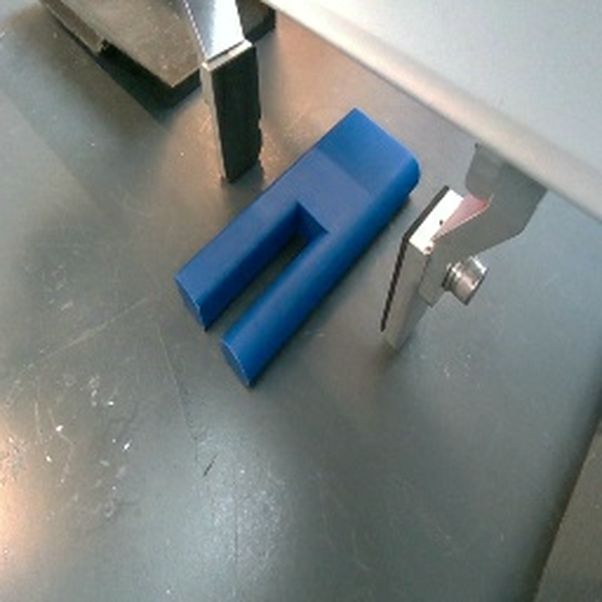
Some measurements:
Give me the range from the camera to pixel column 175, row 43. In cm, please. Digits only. 19.8
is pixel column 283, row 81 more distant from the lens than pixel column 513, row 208 yes
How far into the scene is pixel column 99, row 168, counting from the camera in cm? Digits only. 17.0
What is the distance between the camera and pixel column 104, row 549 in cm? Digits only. 10.8
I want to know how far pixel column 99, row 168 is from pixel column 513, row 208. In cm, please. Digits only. 16.8
